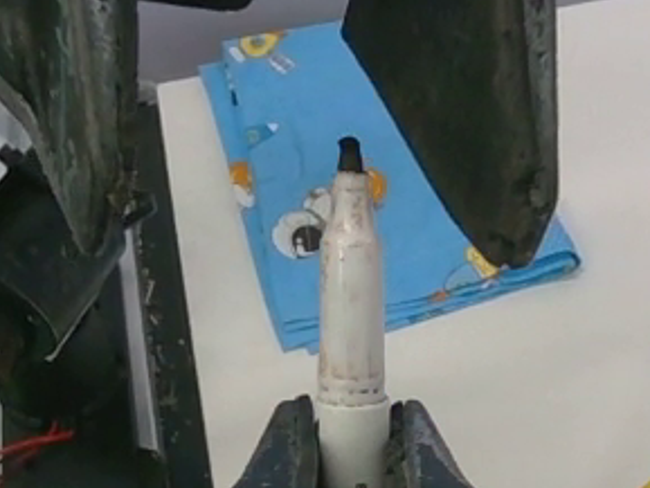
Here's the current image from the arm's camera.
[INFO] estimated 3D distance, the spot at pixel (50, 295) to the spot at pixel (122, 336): 0.139 m
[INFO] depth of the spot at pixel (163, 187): 0.666 m
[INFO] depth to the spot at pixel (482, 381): 0.528 m
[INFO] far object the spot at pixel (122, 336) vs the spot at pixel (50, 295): the spot at pixel (122, 336)
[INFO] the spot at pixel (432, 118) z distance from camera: 0.142 m
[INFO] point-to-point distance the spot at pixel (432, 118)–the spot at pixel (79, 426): 0.419 m
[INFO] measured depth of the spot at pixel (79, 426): 0.518 m
